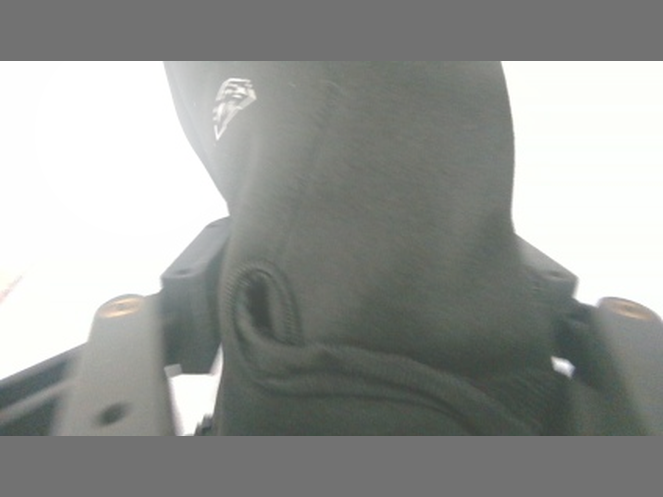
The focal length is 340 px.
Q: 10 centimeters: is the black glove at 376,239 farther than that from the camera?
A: No
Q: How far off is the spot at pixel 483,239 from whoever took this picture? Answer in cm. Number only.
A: 7.3
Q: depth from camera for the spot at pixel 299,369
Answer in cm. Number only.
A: 6.5
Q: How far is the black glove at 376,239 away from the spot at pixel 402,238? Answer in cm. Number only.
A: 0.6
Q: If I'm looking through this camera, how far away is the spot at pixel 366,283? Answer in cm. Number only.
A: 6.9
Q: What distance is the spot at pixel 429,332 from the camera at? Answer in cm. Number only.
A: 6.8
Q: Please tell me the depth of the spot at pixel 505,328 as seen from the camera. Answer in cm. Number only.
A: 6.8
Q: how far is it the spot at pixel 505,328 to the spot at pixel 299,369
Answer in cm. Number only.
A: 4.2
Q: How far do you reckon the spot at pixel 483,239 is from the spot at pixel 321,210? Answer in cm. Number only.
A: 3.6
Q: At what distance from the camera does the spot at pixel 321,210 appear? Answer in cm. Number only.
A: 7.4
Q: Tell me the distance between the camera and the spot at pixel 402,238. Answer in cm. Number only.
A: 7.2
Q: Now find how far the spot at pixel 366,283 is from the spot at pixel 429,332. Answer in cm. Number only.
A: 1.6
